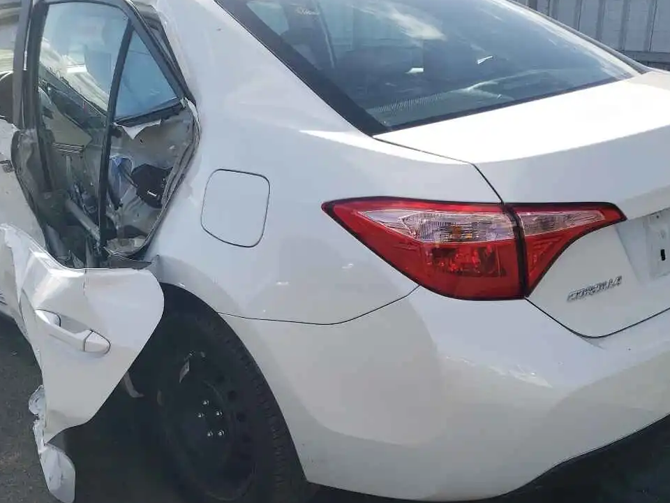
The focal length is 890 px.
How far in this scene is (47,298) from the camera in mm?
2817

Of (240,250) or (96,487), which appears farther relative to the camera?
(96,487)

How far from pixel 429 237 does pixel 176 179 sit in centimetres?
92

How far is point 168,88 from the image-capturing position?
2.84m

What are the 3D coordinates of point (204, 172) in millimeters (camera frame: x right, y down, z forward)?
(-376, -225, 2570)

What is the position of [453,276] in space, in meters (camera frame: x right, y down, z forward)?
(0.27, 0.06, 2.09)

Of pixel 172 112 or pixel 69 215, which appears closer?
pixel 172 112

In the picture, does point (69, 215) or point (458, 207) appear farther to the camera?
point (69, 215)

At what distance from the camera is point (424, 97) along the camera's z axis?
261 cm

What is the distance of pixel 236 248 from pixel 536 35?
4.73 feet

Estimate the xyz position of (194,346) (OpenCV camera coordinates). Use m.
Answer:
(-0.42, 0.29, 2.65)

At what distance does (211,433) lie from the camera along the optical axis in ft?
8.90

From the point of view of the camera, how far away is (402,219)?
83.7 inches

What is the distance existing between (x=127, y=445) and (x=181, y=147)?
1228mm

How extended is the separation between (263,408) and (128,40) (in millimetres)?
1387

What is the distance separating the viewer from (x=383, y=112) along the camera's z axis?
246 centimetres

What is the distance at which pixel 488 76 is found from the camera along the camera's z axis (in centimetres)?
280

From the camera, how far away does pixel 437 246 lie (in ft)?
6.86

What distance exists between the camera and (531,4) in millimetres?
11563

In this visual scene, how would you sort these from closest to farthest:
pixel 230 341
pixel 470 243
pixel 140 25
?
1. pixel 470 243
2. pixel 230 341
3. pixel 140 25

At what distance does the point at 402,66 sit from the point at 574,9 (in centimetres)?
913

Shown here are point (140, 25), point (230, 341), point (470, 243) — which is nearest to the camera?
point (470, 243)

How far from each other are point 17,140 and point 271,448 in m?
1.74
